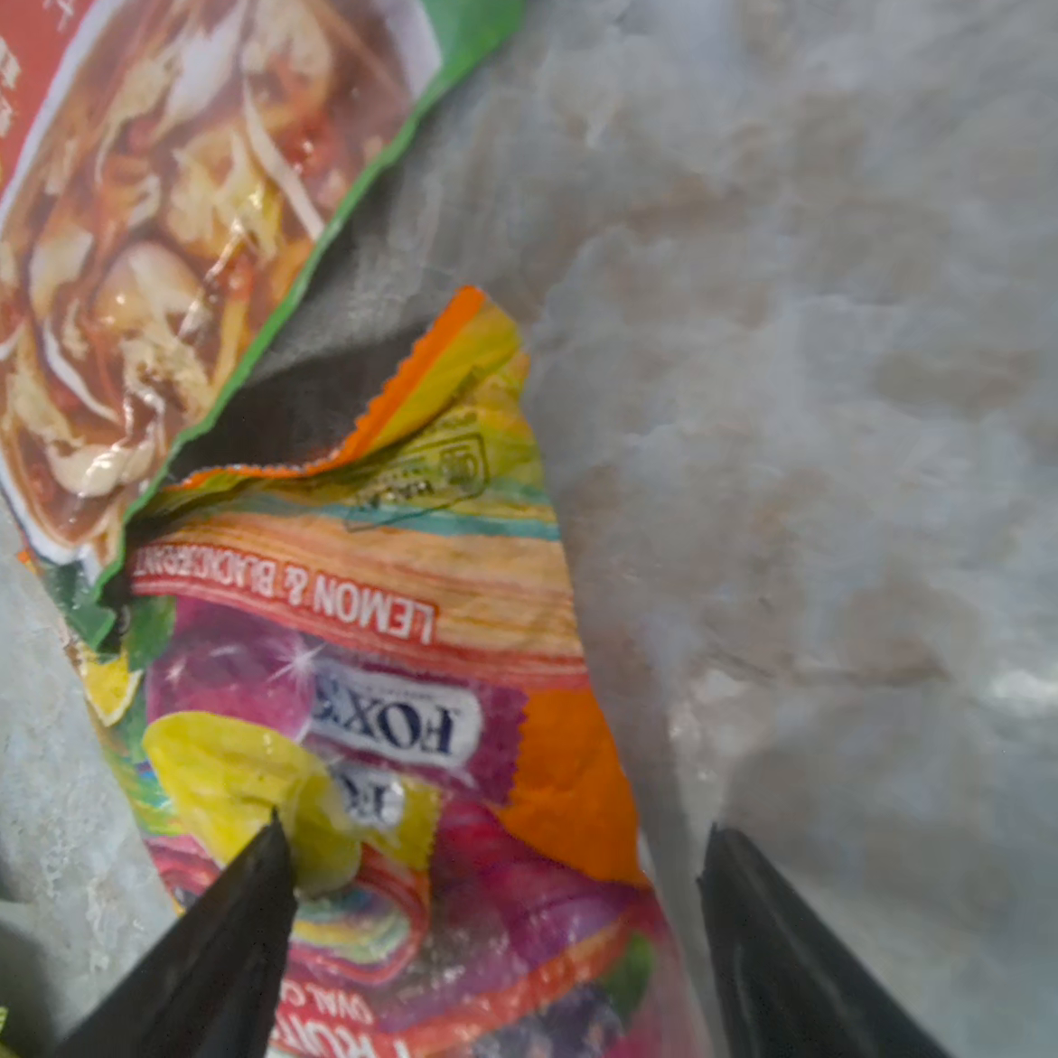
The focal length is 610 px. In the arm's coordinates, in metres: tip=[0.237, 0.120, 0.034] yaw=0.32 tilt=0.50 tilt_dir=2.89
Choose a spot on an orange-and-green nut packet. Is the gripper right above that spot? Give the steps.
Orange-and-green nut packet: pixel (128, 255)
Going straight down, the gripper lands at: (493, 864)
Gap right in the image ~ -0.058 m
Gap up in the image ~ 0.087 m
Image right, in the arm's axes = (cos(yaw), sin(yaw)) = (cos(0.32), sin(0.32)) = (0.949, 0.315)
Image up, in the arm's axes = (-sin(yaw), cos(yaw)) = (-0.315, 0.949)
Move = gap right * image right + gap up * image up = -0.058 * (0.949, 0.315) + 0.087 * (-0.315, 0.949) = (-0.082, 0.064) m
New position = tip + move = (0.237, 0.120) + (-0.082, 0.064) = (0.155, 0.184) m
Distance to move = sqrt((-0.082)**2 + 0.064**2) = 0.104 m
Lined up (within 0.02 m)? 0.104 >= 0.02, so no
